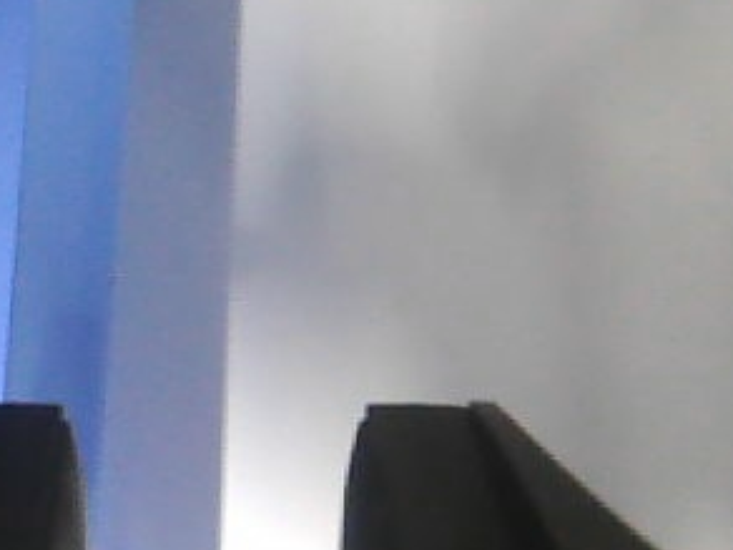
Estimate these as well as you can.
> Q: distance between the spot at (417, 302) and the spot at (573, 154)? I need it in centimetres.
2.9
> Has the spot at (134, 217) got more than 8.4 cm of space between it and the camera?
yes
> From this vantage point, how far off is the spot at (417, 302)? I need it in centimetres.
17.3
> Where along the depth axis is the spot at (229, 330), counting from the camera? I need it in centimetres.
18.0
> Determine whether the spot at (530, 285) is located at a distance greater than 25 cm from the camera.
no
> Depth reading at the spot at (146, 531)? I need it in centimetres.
16.0
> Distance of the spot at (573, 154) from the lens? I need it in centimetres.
16.7
